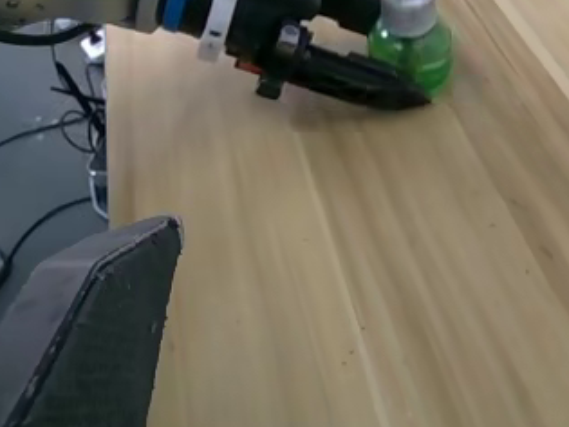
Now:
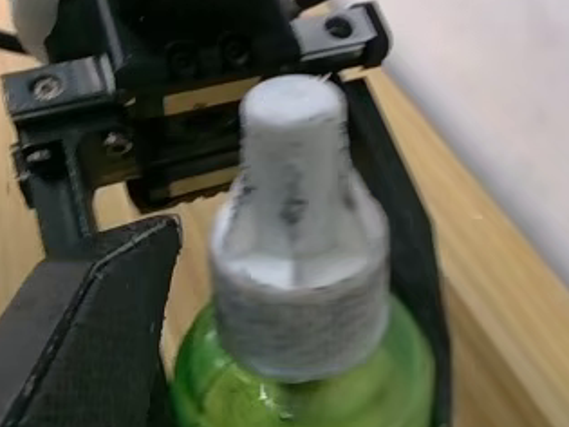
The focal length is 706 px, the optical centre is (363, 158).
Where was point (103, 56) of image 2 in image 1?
moved
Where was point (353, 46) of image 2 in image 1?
moved
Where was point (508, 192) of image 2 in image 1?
out of view
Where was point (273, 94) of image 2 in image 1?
moved
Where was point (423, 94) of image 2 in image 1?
out of view
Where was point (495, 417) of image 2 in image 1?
out of view
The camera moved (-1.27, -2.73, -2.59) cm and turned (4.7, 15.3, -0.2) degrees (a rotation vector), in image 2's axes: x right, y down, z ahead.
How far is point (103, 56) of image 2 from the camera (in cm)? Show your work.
In image 1: it moved, so can't triangulate
Depth ≈ 13.3 cm
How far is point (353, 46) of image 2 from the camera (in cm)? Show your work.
In image 1: it moved, so can't triangulate
Depth ≈ 15.0 cm
